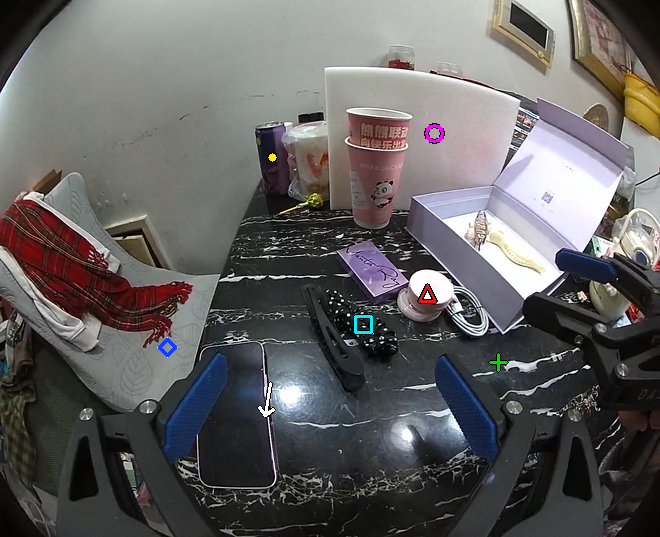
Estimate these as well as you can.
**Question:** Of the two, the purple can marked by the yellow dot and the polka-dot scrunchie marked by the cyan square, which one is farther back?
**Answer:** The purple can.

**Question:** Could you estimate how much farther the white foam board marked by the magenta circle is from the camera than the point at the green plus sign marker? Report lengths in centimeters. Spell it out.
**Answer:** Eleven centimetres.

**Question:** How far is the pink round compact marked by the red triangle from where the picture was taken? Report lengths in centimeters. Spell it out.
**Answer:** Twenty-five centimetres.

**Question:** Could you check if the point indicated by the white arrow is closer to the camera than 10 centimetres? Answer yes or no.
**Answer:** No.

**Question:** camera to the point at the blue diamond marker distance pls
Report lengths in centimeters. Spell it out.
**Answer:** Fifty-five centimetres.

